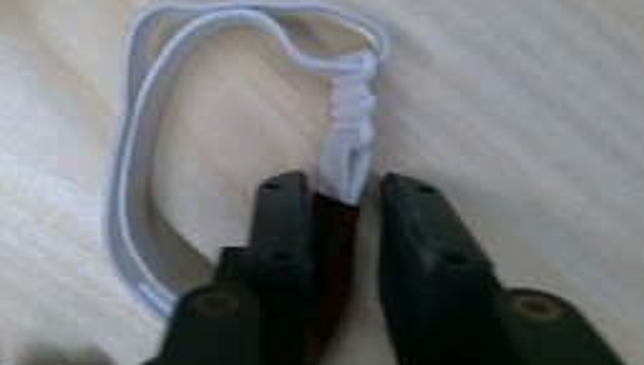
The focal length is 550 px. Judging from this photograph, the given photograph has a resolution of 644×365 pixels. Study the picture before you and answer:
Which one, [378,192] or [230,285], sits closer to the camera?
[230,285]

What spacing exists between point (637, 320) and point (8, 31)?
0.141 meters

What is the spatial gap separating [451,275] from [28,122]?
8.7 centimetres

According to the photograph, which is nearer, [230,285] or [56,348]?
[230,285]

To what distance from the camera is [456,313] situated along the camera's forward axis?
7.2cm

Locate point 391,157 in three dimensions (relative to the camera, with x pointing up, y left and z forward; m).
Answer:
(0.005, -0.014, 0.111)

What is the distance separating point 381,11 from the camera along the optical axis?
0.353 feet

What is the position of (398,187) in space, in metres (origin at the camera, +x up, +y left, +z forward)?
(-0.001, -0.012, 0.089)

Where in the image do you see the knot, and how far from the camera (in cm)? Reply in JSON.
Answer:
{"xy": [350, 106], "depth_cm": 10.0}

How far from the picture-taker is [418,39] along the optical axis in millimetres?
109

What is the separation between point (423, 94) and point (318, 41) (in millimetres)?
23

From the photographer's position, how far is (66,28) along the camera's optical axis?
0.345 ft

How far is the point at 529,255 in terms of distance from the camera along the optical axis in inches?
4.49

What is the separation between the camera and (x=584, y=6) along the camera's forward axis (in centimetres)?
10.9

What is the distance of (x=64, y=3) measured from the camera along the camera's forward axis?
10.4cm

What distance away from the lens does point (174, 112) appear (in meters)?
0.108
